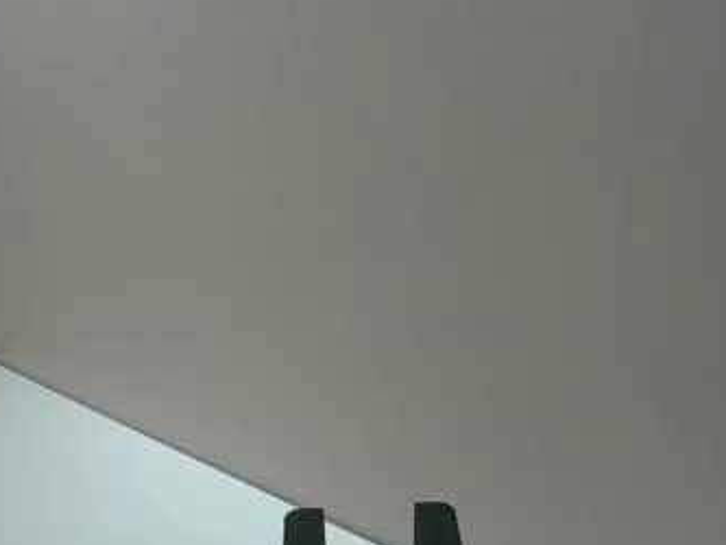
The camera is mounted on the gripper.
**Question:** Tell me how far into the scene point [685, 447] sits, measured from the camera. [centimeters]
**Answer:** approx. 35.6 centimeters

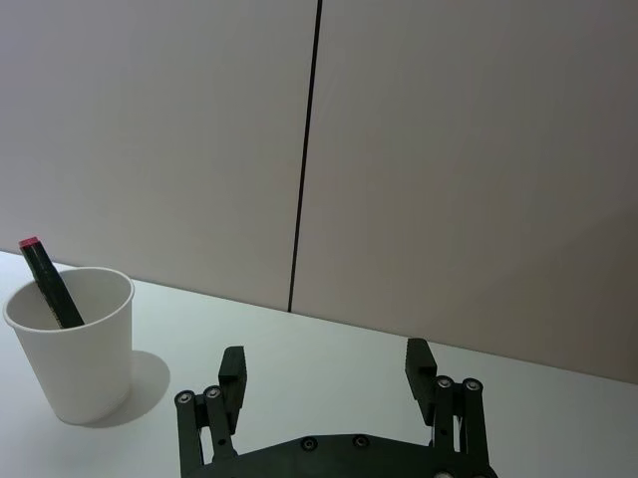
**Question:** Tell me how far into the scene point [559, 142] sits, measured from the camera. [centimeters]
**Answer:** approx. 36.1 centimeters

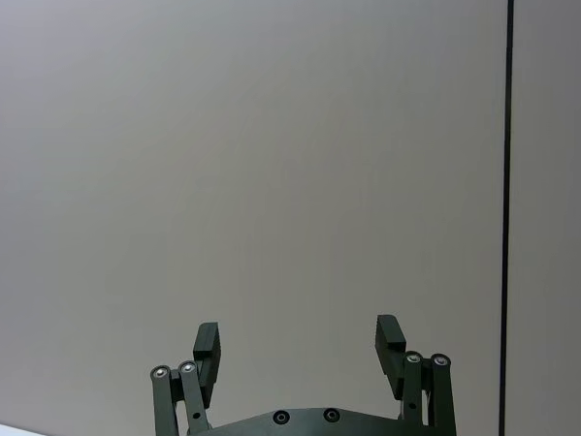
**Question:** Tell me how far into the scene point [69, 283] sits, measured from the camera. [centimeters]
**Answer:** approx. 43.0 centimeters

